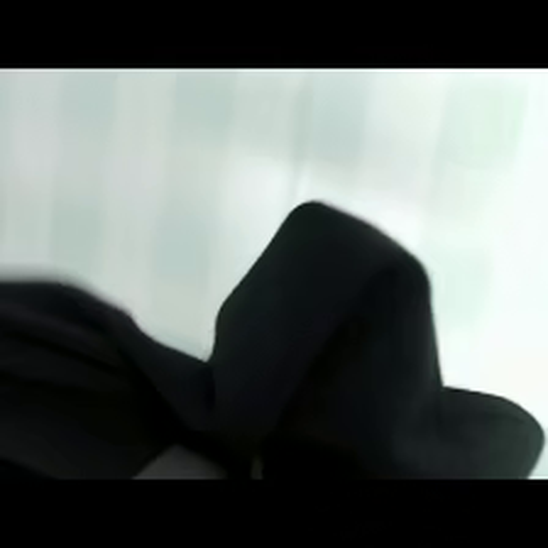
Would you say the spot at (483, 135) sits under 60 cm away from the camera?
Answer: Yes.
how far away is the spot at (463, 365) from the spot at (470, 125)
Report lengths in cm. No need to be exact.
Answer: 13 cm.
The spot at (470, 280) — depth (cm)? No need to be exact.
Answer: 30 cm.
